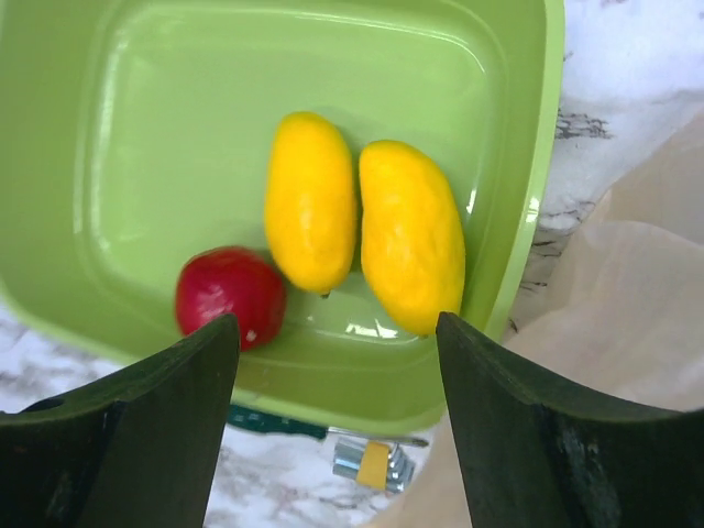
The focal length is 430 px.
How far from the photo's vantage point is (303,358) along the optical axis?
1.006 feet

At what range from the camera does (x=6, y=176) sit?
30.5cm

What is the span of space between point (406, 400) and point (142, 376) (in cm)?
18.7

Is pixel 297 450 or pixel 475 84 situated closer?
pixel 475 84

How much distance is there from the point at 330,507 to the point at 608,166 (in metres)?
0.320

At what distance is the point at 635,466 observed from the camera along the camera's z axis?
50mm

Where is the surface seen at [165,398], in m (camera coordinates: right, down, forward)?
(-0.040, 0.028, 0.091)

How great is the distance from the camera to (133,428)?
0.257 ft

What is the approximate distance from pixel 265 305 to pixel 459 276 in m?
0.121

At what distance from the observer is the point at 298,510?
34.8 cm

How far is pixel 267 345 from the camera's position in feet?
1.035

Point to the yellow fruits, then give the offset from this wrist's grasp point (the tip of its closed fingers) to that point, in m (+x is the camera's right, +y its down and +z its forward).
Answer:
(311, 201), offset (-0.020, -0.059, 0.115)

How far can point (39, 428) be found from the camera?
0.182 ft

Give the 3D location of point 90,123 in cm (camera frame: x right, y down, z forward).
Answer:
(-21.6, -11.7, 34.9)

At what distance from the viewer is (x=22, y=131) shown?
0.310 m

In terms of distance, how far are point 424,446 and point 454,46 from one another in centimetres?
28.0

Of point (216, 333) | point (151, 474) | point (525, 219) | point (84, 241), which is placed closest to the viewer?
point (151, 474)

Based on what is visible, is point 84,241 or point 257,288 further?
point 84,241
